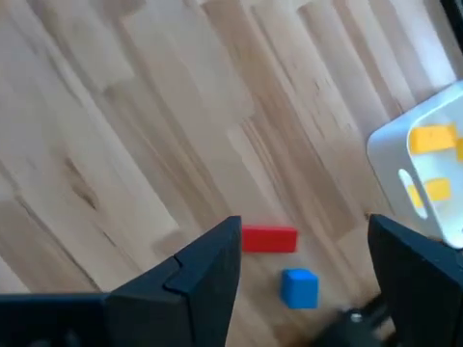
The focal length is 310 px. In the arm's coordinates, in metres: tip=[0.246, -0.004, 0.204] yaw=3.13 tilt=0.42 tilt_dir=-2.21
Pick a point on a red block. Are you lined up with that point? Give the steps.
Red block: pixel (268, 239)
Spot straight below the gripper: (233, 188)
Gap right in the image ≈ 0.035 m
Gap up in the image ≈ -0.053 m
Image right, in the arm's axes = (cos(yaw), sin(yaw)) = (cos(3.13), sin(3.13)) = (-1.000, 0.012)
Image up, in the arm's axes = (-sin(yaw), cos(yaw)) = (-0.012, -1.000)
Move = gap right * image right + gap up * image up = 0.035 * (-1.000, 0.012) + (-0.053) * (-0.012, -1.000) = (-0.034, 0.053) m
Target = tip + move = (0.246, -0.004) + (-0.034, 0.053) = (0.212, 0.049) m
Length of the move = sqrt((-0.034)^2 + 0.053^2) = 0.063 m
Lined up (within 0.02 m)? 0.063 >= 0.02, so no
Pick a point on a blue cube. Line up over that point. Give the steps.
Blue cube: pixel (300, 287)
Spot straight below the gripper: (233, 188)
Gap right in the image ≈ 0.065 m
Gap up in the image ≈ -0.101 m
Image right, in the arm's axes = (cos(yaw), sin(yaw)) = (cos(3.13), sin(3.13)) = (-1.000, 0.012)
Image up, in the arm's axes = (-sin(yaw), cos(yaw)) = (-0.012, -1.000)
Move = gap right * image right + gap up * image up = 0.065 * (-1.000, 0.012) + (-0.101) * (-0.012, -1.000) = (-0.064, 0.102) m
Target = tip + move = (0.246, -0.004) + (-0.064, 0.102) = (0.182, 0.098) m
Length of the move = sqrt((-0.064)^2 + 0.102^2) = 0.120 m
Already lined up (within 0.02 m)? 0.120 >= 0.02, so no
